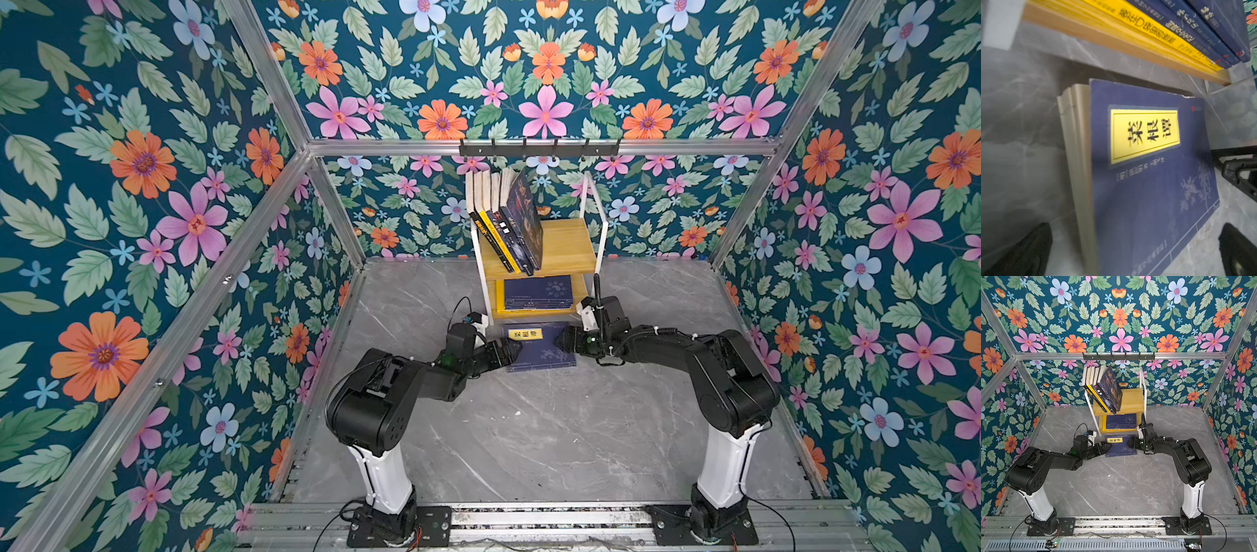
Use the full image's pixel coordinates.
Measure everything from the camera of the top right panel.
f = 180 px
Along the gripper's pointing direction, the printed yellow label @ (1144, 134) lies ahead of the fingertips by 4.8cm.
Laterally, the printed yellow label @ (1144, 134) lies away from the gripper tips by 0.7cm to the right.
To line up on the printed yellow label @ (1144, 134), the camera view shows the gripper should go up.
